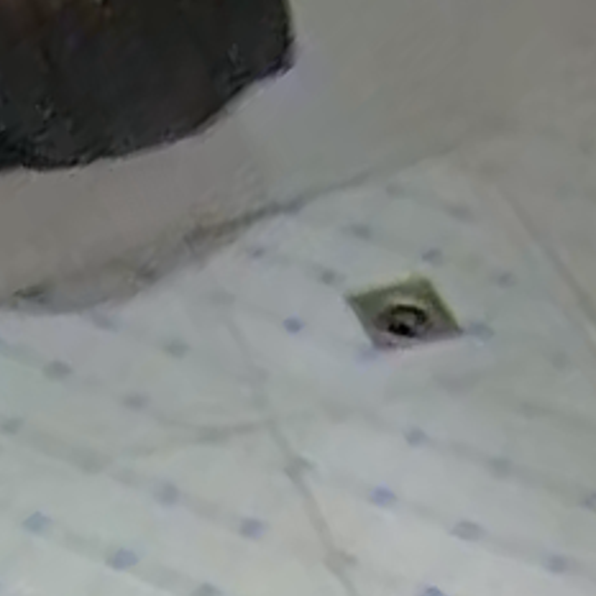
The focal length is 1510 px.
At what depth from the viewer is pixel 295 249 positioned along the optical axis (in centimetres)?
135.0

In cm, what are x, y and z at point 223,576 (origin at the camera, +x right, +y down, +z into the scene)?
(-5.3, 19.8, 107.0)

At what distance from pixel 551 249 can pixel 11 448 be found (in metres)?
0.515

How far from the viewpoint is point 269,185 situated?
1358 mm

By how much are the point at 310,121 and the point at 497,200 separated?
0.187 metres

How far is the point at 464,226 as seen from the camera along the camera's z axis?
1.395m

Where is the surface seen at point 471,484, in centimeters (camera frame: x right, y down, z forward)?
(13.3, 14.3, 115.8)

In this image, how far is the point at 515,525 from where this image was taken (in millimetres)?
1127

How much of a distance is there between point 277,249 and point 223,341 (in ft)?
0.416

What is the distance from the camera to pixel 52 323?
4.123 ft

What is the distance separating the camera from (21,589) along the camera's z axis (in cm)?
104.3

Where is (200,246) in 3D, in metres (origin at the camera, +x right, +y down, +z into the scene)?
(-0.084, -0.044, 1.303)

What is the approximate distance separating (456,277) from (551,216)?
0.110 meters

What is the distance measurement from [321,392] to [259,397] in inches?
1.95

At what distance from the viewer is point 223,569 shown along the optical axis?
1075 millimetres

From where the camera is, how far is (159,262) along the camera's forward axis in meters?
1.290

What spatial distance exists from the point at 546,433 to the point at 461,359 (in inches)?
4.19

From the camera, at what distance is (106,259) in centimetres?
127.6
